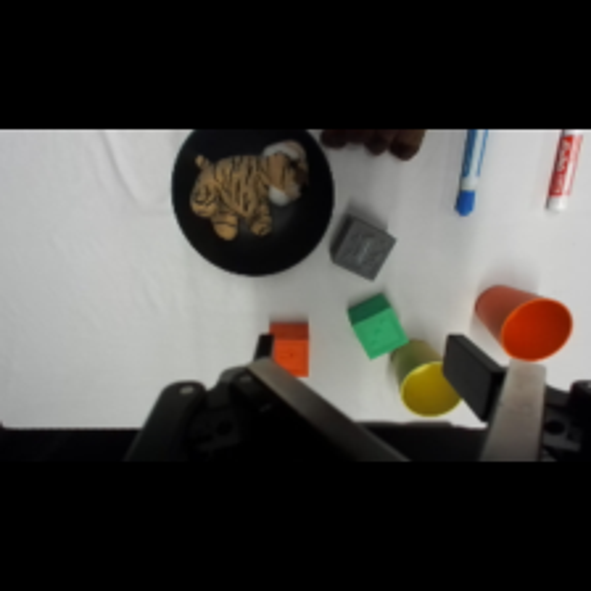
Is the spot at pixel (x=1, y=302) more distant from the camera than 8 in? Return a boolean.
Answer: true
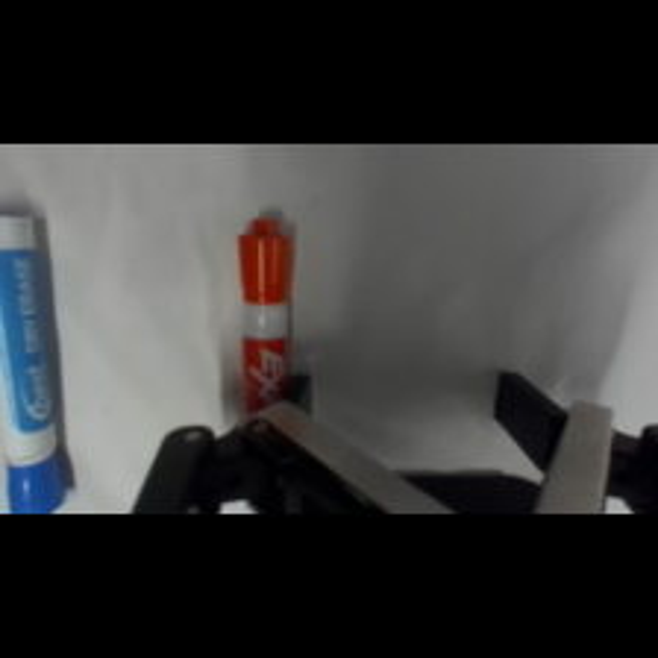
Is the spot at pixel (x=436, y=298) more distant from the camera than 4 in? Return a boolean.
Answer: true
